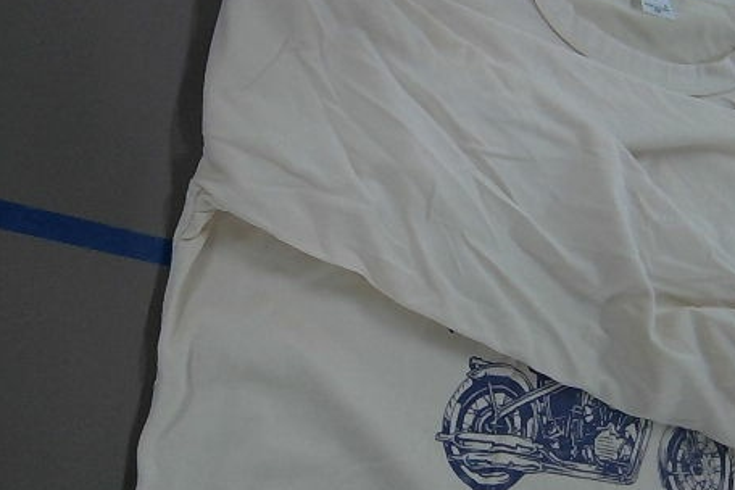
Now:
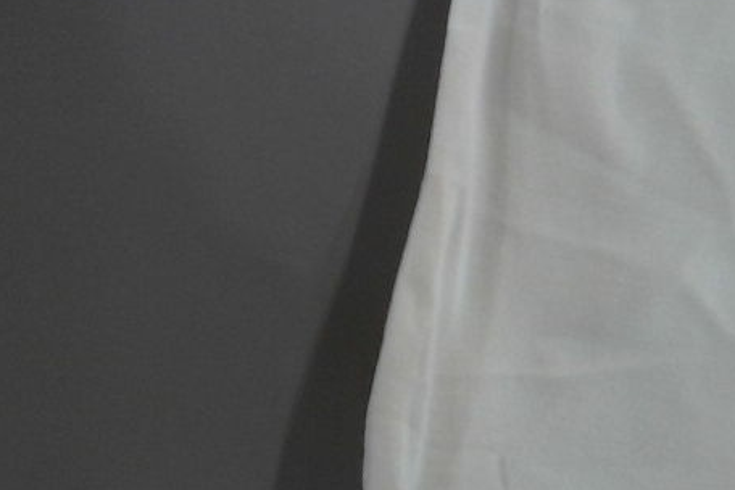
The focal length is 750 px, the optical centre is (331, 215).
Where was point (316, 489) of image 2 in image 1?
out of view
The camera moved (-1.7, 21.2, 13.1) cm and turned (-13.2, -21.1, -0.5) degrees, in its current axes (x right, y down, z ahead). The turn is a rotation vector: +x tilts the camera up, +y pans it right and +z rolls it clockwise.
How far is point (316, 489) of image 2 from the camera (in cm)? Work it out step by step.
Match in image 1: out of view, so can't triangulate
Estimated depth ≈ 17.7 cm
